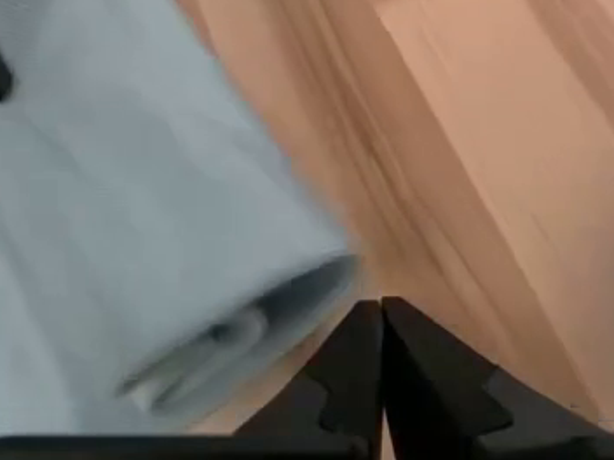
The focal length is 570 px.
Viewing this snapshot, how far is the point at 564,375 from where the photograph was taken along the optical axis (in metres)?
0.108

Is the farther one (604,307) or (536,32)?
(536,32)

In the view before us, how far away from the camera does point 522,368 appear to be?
11.1 cm

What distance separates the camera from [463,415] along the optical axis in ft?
0.203

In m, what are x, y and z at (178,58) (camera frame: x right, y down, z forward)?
(-0.034, -0.046, 0.150)

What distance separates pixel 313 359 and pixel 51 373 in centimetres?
8.7

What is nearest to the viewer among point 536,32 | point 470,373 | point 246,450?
point 246,450

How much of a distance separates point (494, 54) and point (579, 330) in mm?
67

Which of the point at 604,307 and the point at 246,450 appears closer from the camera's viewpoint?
the point at 246,450

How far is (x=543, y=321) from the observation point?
112 mm

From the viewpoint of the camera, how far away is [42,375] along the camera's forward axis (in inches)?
5.41

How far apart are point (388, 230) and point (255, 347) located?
4.0cm

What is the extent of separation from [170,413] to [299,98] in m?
0.082

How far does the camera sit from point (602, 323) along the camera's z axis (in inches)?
4.31

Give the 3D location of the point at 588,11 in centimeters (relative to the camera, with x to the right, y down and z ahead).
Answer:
(6.7, -5.2, 13.1)

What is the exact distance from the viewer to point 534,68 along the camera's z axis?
130mm

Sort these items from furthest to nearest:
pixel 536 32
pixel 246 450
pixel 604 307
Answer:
1. pixel 536 32
2. pixel 604 307
3. pixel 246 450

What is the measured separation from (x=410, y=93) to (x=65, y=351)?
0.104m

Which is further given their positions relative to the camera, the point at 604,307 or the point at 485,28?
the point at 485,28

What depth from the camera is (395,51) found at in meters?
0.141

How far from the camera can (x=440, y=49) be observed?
0.138 meters

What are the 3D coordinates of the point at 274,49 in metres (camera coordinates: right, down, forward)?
(-0.009, -0.048, 0.150)

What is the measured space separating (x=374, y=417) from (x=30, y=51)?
14.9 cm
